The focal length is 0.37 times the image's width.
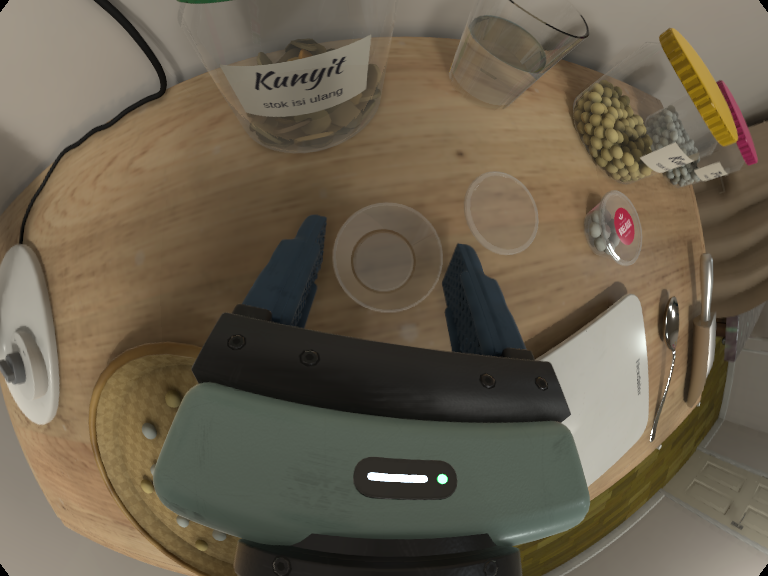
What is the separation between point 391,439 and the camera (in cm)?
4.9

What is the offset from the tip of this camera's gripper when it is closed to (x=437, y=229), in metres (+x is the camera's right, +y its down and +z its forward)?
(0.032, -0.018, 0.027)

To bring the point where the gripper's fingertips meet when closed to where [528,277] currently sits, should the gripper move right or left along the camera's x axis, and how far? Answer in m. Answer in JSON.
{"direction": "right", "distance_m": 0.101}

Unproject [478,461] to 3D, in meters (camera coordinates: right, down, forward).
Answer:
(0.019, 0.034, 0.047)

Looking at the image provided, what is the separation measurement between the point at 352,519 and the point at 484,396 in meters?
0.041

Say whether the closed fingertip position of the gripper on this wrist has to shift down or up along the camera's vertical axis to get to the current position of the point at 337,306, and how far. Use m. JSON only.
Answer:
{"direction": "down", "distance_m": 0.031}

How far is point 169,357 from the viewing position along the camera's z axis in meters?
0.144

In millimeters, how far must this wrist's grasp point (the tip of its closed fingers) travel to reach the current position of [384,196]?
45

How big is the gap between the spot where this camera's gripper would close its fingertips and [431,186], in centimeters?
6.2

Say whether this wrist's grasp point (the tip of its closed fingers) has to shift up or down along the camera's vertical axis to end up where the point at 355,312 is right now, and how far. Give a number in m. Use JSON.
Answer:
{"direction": "down", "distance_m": 0.035}

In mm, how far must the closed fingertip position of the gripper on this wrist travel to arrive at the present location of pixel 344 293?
40

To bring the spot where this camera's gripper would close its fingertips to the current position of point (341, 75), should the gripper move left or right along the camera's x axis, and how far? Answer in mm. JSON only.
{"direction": "left", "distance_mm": 21}

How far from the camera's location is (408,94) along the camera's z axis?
0.178 metres

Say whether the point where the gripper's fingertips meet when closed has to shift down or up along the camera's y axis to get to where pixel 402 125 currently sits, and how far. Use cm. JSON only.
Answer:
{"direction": "up", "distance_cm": 9.4}

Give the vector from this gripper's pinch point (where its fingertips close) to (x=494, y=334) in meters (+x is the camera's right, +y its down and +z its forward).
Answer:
(0.037, 0.036, -0.057)

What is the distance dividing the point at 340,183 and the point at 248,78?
0.092m

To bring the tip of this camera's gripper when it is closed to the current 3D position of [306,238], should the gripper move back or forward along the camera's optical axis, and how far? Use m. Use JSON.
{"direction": "back", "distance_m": 0.034}

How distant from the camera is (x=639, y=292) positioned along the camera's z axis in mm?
202

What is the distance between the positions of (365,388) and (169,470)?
0.142 ft

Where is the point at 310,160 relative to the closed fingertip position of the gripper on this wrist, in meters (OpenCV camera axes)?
(-0.051, -0.064, 0.018)
